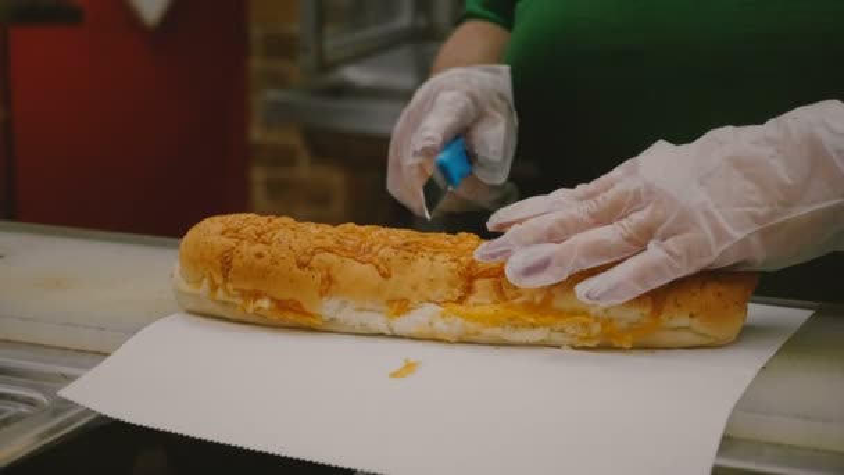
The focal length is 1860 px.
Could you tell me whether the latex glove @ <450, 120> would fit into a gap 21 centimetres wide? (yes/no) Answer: Yes
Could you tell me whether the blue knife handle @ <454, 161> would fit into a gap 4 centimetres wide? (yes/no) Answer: Yes
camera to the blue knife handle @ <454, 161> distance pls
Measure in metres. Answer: 1.099 metres
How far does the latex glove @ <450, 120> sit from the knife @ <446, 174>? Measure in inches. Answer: 2.1 inches
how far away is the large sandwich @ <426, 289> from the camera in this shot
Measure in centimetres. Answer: 98.7 centimetres
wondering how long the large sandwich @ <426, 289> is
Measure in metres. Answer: 0.301 metres
